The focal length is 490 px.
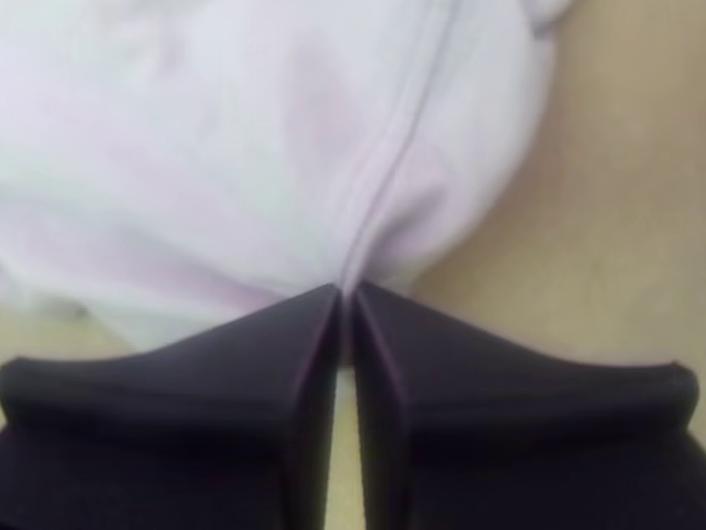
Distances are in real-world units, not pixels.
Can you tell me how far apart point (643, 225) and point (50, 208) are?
20.5cm

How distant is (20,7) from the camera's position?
13.7cm

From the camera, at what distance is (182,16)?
0.13 m

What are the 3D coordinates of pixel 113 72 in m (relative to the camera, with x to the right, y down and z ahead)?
(-0.079, -0.060, 0.139)

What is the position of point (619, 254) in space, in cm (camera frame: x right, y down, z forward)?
(8.3, 0.0, 13.9)

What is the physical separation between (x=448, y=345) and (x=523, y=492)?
29 millimetres

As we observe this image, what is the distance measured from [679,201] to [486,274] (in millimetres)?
67

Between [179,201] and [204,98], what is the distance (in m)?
0.03

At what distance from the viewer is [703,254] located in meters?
0.13

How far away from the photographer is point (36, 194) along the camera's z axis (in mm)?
158

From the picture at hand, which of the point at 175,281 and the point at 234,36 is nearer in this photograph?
the point at 234,36

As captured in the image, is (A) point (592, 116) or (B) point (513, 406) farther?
(A) point (592, 116)

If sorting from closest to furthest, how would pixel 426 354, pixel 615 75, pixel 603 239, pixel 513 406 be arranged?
1. pixel 513 406
2. pixel 426 354
3. pixel 615 75
4. pixel 603 239

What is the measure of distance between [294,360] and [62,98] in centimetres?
14.2

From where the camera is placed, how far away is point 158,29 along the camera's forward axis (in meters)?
0.13

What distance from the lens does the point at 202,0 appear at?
0.13 meters

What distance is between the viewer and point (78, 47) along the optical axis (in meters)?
0.14

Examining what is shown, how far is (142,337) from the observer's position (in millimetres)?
187

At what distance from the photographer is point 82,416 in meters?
0.04

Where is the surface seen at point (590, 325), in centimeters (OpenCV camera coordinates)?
(7.9, 2.3, 15.2)

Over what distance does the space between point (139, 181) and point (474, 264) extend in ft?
0.36

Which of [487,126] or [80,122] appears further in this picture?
[80,122]

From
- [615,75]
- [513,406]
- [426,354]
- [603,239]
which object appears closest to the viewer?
[513,406]
